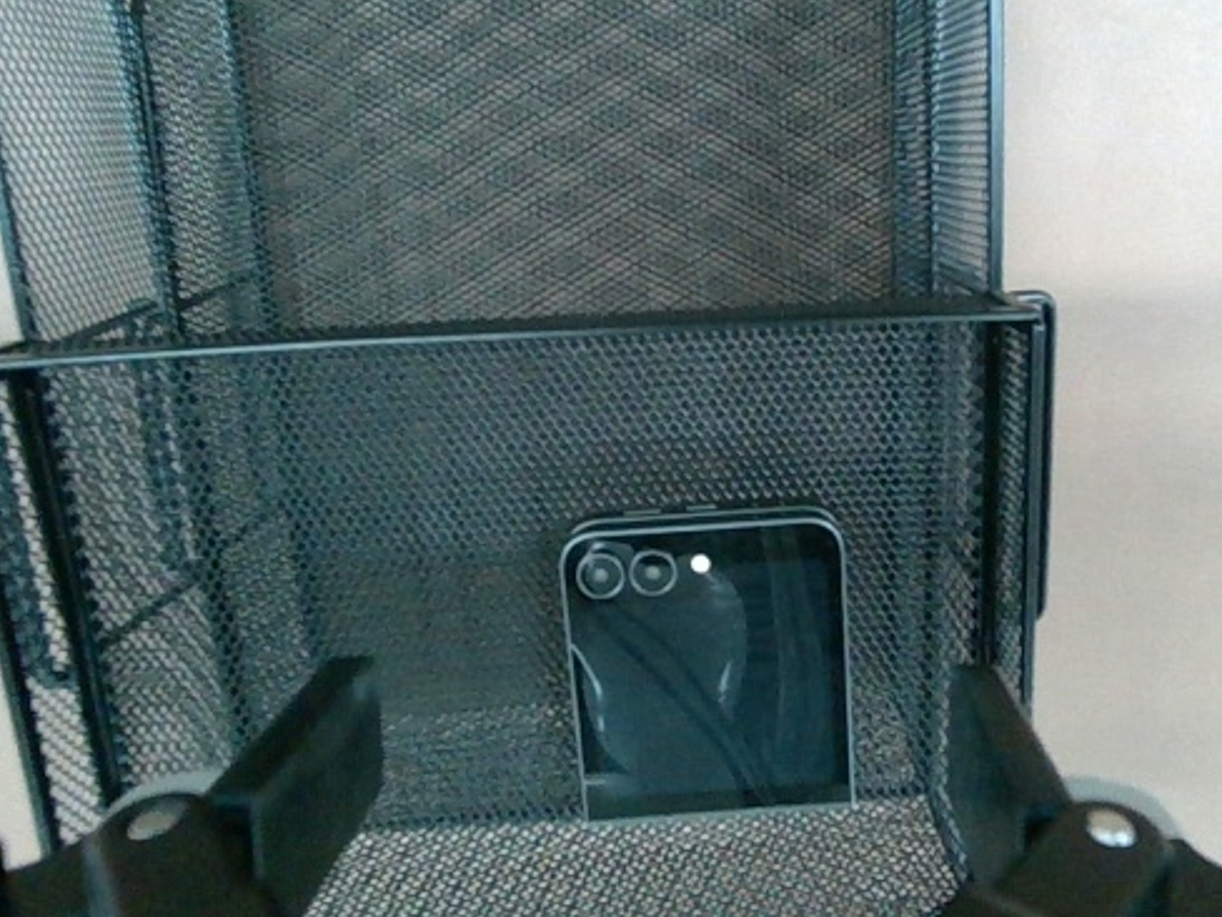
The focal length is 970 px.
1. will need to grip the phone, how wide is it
0.072 metres
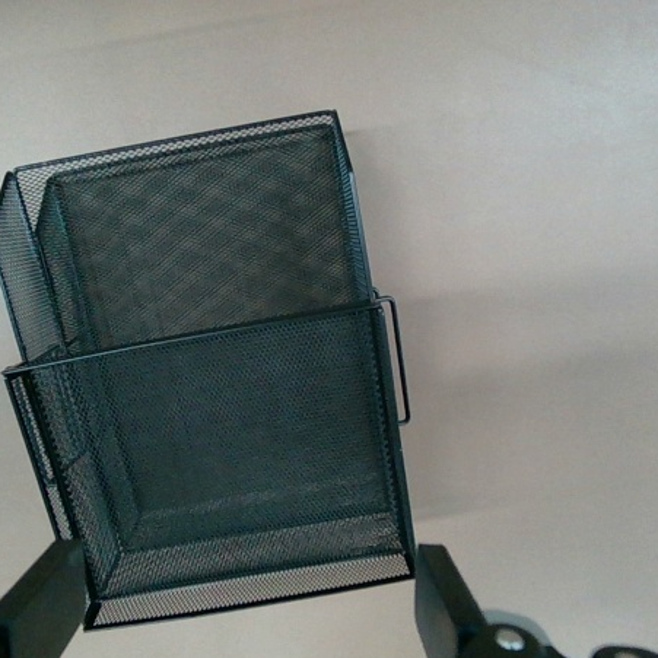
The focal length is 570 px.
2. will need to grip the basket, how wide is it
0.252 metres
